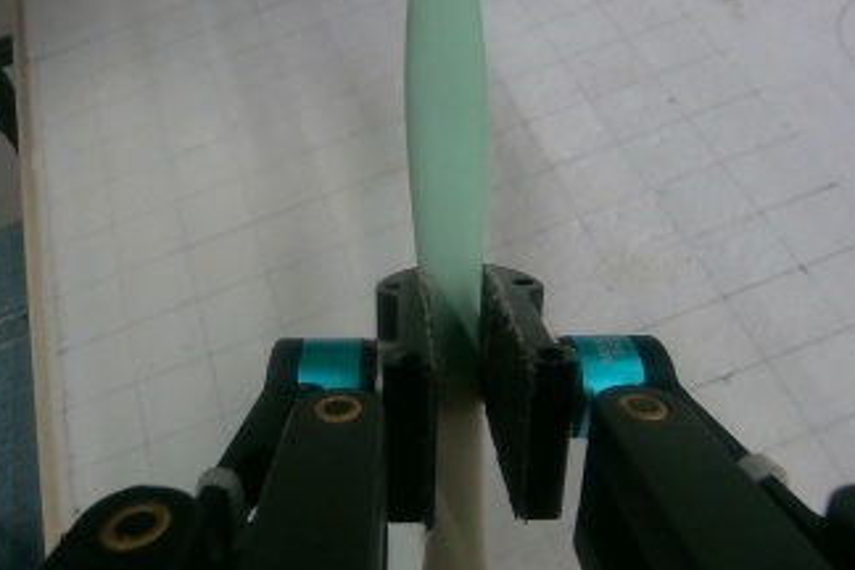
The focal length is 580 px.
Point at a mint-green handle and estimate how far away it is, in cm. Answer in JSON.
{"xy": [444, 75], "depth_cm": 10.5}
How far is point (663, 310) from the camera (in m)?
0.159
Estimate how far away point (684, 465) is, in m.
0.058
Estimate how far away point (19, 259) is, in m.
0.277
